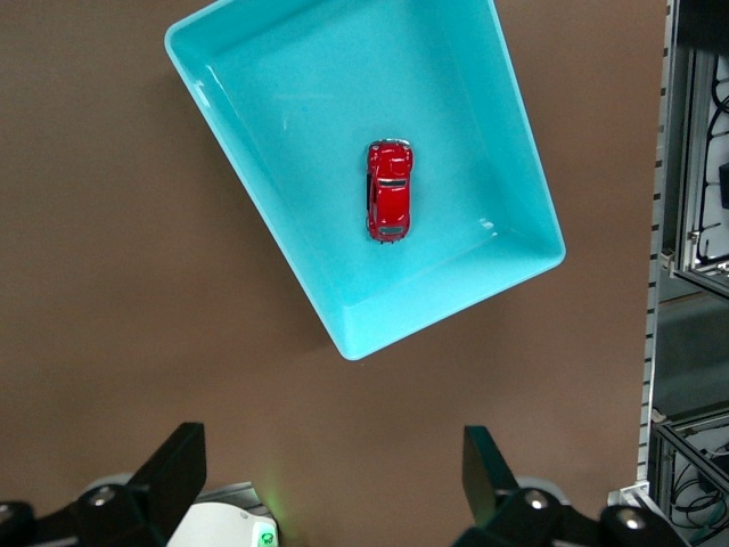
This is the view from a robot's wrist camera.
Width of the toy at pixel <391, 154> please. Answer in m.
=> Roughly 0.042 metres.
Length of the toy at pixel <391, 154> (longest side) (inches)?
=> Roughly 4.0 inches.
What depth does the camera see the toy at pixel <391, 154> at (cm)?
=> Roughly 42.7 centimetres.
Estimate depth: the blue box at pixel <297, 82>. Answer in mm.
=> Roughly 429 millimetres.
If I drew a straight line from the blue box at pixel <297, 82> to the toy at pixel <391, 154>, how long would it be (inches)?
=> Roughly 4.6 inches.
